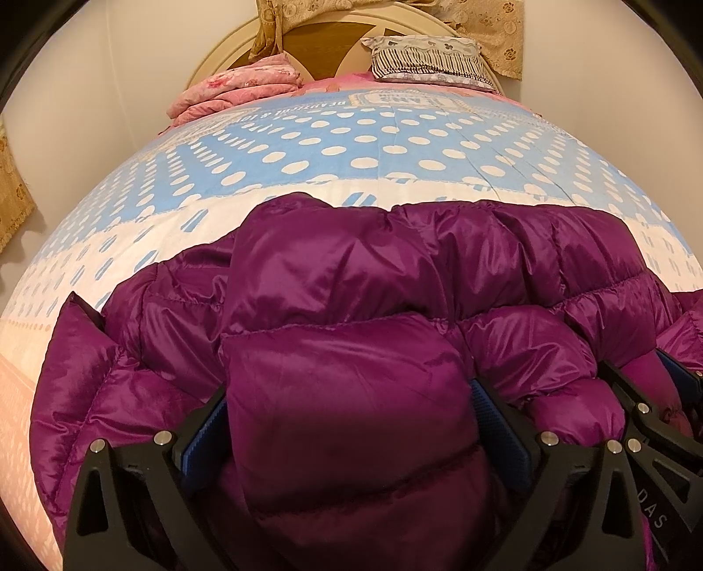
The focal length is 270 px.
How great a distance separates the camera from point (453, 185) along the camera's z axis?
0.221 metres

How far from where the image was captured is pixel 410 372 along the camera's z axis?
71 mm

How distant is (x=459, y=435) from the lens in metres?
0.069

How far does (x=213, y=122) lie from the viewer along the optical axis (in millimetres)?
567

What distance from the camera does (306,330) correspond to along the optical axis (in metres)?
0.075

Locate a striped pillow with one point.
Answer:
(431, 57)

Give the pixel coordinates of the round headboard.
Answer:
(325, 39)

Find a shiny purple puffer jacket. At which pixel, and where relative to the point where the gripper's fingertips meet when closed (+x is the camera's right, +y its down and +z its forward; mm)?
[351, 272], offset (0, -43, -51)

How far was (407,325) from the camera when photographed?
81mm

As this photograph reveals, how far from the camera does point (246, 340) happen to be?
0.073 metres

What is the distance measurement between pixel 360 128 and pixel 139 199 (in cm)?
34.2

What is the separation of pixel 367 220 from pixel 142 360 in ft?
0.378

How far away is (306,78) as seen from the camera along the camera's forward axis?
1.017 metres

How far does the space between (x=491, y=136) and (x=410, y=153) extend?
181 mm

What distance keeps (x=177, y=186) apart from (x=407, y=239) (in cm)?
33.8

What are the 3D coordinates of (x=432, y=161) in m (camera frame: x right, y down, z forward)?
(0.083, -0.149, 0.253)

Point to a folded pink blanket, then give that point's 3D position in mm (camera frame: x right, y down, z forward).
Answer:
(237, 83), at (-445, -834, 709)

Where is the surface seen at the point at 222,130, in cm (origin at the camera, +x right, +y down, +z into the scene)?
(-29.0, -37.9, 45.9)

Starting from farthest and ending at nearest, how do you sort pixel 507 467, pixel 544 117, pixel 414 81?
1. pixel 544 117
2. pixel 414 81
3. pixel 507 467

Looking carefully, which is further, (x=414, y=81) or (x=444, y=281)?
(x=414, y=81)

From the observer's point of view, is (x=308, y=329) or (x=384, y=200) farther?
(x=384, y=200)
